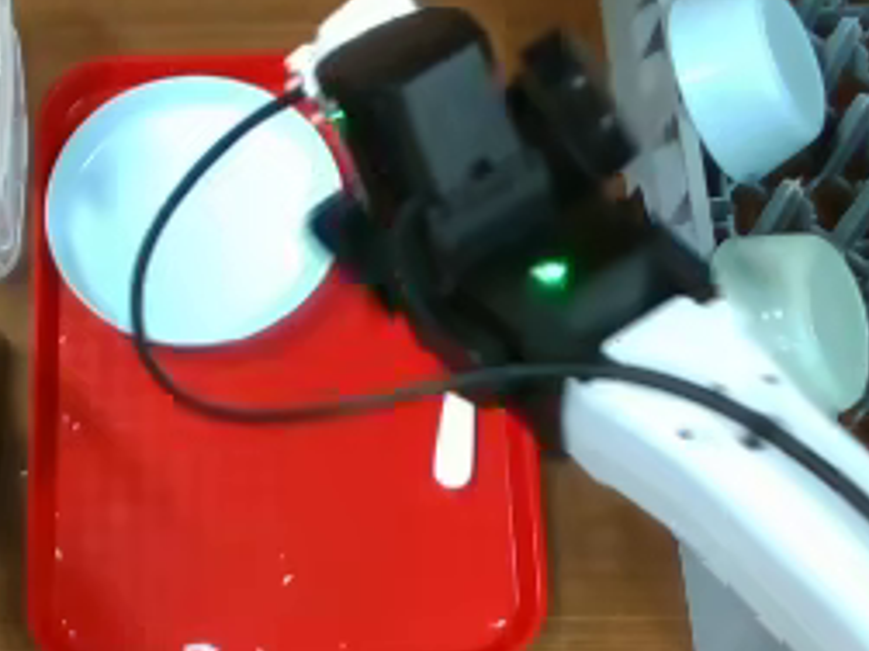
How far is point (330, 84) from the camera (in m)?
0.578
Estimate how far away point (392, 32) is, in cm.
59.2
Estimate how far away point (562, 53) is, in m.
0.688
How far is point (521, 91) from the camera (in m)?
0.670
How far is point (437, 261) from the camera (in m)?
0.597
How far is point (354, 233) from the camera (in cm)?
70.5
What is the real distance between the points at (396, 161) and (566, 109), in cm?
14.9
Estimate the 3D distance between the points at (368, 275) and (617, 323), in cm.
23.3
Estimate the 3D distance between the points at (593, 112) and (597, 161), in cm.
2.2
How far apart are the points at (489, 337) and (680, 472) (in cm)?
8.2
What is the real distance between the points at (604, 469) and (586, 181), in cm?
19.9
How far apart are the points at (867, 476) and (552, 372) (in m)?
0.104
